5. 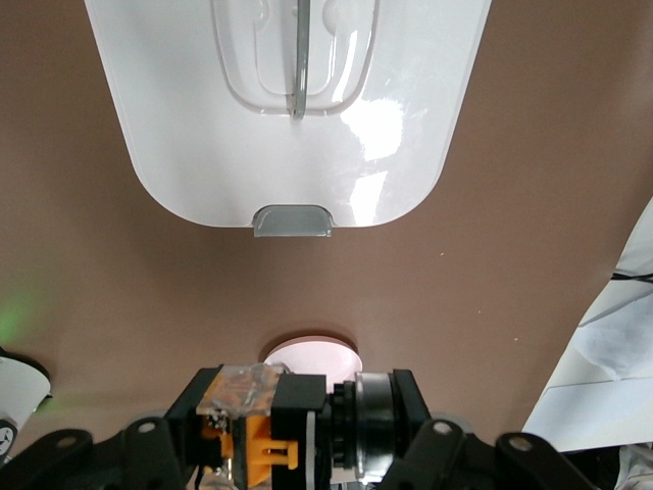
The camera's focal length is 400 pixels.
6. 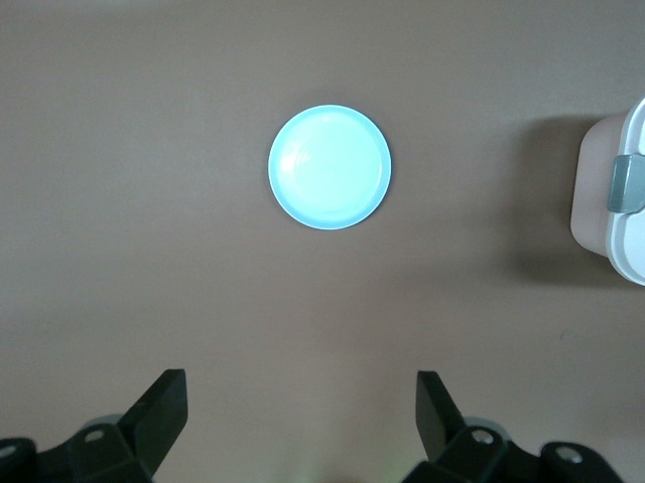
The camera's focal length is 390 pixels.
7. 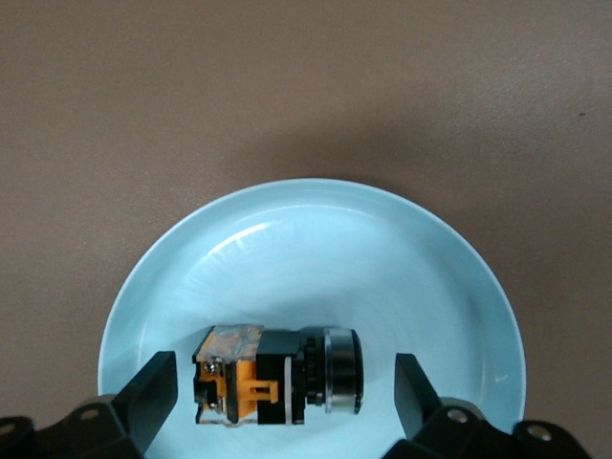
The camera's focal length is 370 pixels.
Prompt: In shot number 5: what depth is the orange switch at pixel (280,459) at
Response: 4.6 inches.

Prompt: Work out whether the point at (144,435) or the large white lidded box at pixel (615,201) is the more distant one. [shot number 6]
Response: The large white lidded box at pixel (615,201).

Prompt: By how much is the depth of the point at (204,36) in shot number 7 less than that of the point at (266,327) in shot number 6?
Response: 19.5 inches.

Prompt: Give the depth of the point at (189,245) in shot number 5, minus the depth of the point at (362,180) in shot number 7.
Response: 14.0 inches.

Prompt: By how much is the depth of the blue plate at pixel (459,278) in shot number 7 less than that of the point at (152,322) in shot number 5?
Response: 17.9 inches.

